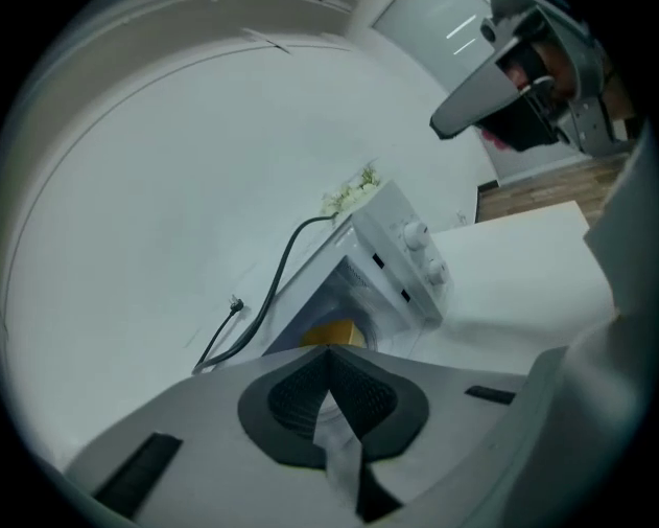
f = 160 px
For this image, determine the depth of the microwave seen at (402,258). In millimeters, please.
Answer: 210
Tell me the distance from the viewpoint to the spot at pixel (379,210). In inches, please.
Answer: 7.7
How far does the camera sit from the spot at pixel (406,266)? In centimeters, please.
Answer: 21.5
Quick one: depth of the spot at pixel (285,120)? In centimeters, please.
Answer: 51.3
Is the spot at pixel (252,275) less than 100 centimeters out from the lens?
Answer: Yes
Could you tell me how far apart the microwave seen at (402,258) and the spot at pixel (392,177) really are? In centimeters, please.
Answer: 70.9
